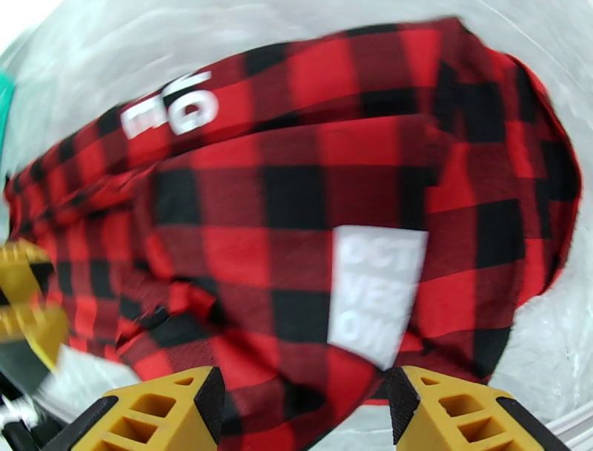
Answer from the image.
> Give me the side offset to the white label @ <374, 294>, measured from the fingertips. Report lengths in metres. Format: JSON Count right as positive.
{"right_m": 0.035}
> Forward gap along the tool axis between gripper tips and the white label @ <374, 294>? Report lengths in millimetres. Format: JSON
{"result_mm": 73}
